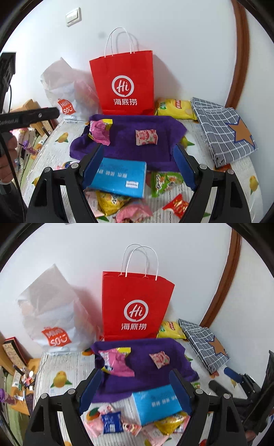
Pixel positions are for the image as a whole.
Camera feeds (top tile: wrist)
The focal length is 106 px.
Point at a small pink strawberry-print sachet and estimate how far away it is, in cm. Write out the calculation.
Pixel: (146, 137)
Endpoints: (135, 137), (157, 137)
Size in the image = 157 - 135 = 22 px
Physical size: about 7.3 cm
Distance from the camera = focal length * physical size / size in the image = 106 * 7.3 / 22 = 35.2 cm
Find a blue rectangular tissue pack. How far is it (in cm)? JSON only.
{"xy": [118, 178], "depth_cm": 19.7}
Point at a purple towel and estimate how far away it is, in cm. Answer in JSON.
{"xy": [130, 151], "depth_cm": 32.0}
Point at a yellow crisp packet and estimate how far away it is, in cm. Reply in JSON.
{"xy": [174, 109], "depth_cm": 42.7}
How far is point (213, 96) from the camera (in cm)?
46.5
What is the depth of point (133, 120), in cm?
42.3
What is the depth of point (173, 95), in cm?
49.1
